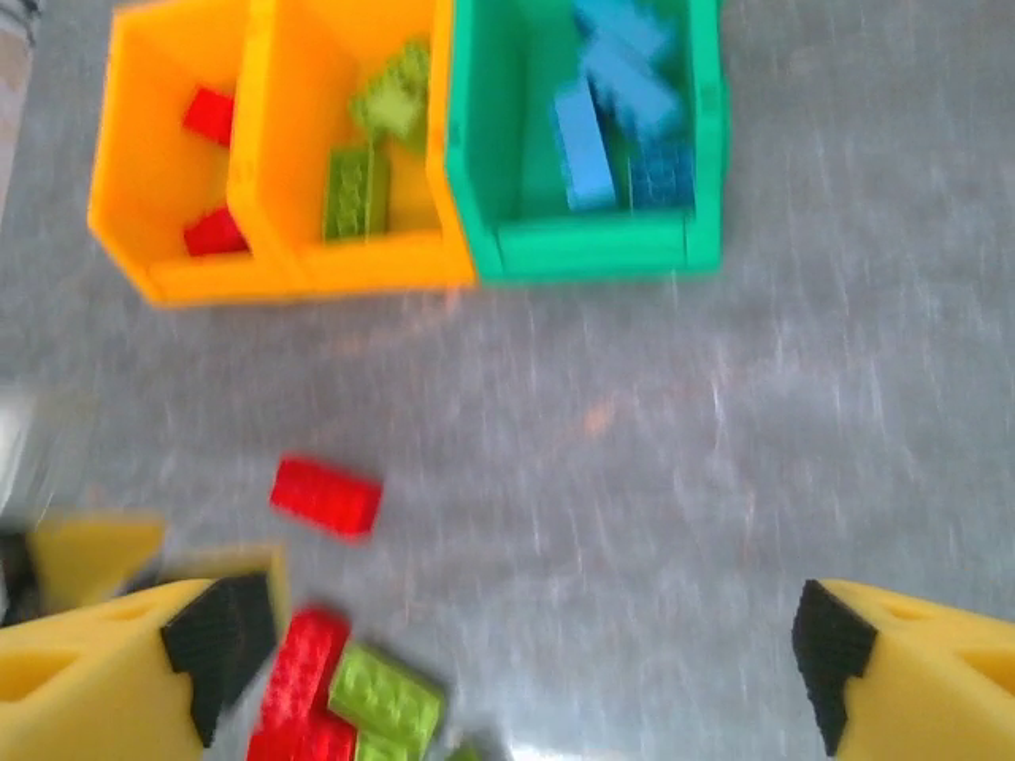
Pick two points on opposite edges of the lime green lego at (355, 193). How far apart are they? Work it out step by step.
True size: about 3.7 cm
Endpoints: (328, 191), (388, 196)
Size in pixels = sqrt((388 - 328)^2 + (196 - 191)^2) = 60 px
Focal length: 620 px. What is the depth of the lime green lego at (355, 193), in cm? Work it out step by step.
Distance = focal length * true size / size in pixels = 620 * 3.7 / 60 = 38.2 cm
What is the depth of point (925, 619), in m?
0.076
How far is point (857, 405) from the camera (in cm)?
28.4
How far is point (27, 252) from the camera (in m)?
0.517
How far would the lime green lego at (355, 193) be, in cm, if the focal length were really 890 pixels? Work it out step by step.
Distance = focal length * true size / size in pixels = 890 * 3.7 / 60 = 54.9 cm
